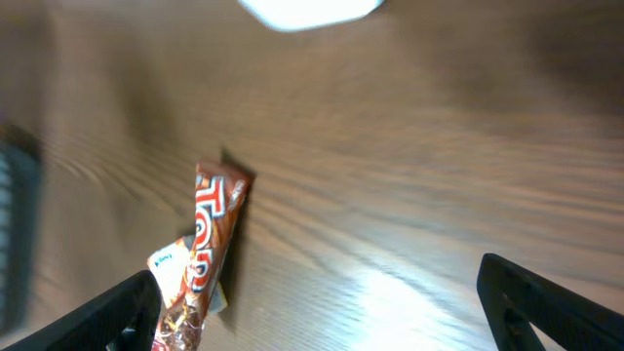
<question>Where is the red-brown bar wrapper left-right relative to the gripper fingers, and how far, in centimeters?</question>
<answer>left by 7.2</answer>
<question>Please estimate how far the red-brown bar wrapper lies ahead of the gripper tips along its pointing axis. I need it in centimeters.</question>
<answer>15.7</answer>
